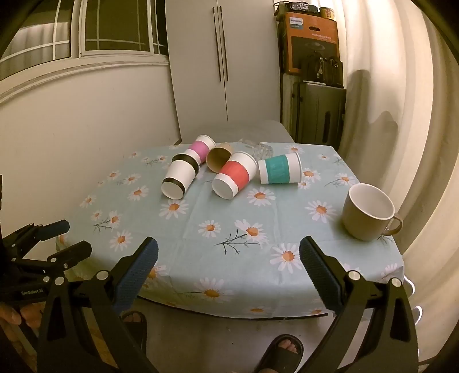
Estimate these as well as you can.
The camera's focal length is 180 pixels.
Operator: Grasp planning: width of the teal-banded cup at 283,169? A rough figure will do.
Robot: 6 cm wide.
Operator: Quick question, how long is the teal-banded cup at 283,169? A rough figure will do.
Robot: Probably 9 cm.
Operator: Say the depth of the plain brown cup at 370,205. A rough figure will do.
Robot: Estimated at 26 cm.
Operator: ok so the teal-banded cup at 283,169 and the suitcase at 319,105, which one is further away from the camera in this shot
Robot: My answer is the suitcase.
